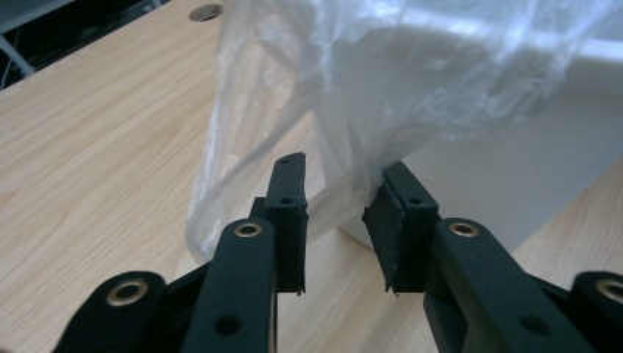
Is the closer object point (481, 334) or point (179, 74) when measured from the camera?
point (481, 334)

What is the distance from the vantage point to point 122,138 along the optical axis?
0.965 feet

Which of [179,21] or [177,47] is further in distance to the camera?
[179,21]

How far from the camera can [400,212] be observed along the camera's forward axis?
0.080 m

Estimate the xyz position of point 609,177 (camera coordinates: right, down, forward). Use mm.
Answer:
(205, 1, 217)

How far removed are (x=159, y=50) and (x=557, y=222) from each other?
429 millimetres

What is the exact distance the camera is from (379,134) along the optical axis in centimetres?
9.7

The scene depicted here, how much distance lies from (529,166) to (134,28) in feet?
1.601

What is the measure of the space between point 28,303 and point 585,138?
0.985 feet

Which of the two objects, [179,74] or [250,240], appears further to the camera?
[179,74]

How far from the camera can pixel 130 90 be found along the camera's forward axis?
0.340 m

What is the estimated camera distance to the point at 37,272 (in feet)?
0.715

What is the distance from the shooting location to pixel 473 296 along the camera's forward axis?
57 millimetres

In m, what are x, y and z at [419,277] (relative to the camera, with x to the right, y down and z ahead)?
(0.030, 0.027, 0.086)

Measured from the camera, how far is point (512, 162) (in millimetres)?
125

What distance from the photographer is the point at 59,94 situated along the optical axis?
350 mm

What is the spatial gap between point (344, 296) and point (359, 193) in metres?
0.107
